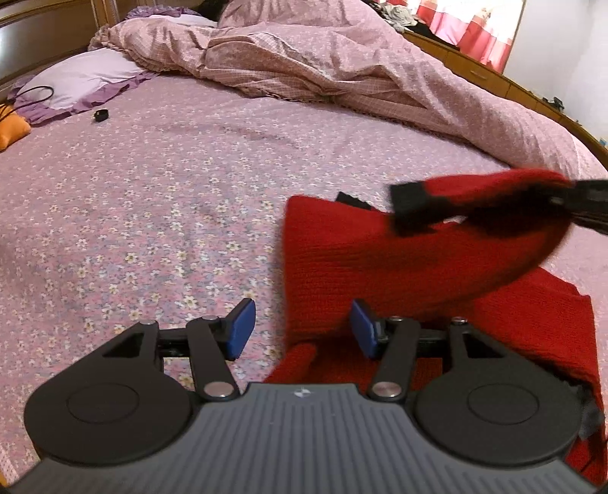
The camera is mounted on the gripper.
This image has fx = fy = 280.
Input: how far behind the flowered pink bedsheet at (x=152, y=209), depth-wise, is the crumpled pink quilt at (x=323, y=68)? Roughly is fine. Use a full sentence.
Output: The depth of the crumpled pink quilt at (x=323, y=68) exceeds that of the flowered pink bedsheet at (x=152, y=209) by 12 in.
Input: depth of pixel (x=434, y=344)
Roughly is fine. Use a full sentence.
Output: The estimated depth of pixel (x=434, y=344) from the camera is 4 in.
Input: depth from camera for pixel (x=81, y=273)
Roughly is fine. Use a full sentence.
Output: Relative to the camera, pixel (x=81, y=273) sits at a depth of 7 in.
Input: Need depth of pixel (x=328, y=294) from the camera. Roughly is fine. Use a full sentence.
Output: The camera sees pixel (x=328, y=294) at a depth of 6 in.
Input: At what distance from the camera does pixel (x=474, y=160) appear? Roughly is fine. Use a full sentence.
Output: Pixel (x=474, y=160) is at a depth of 22 in.
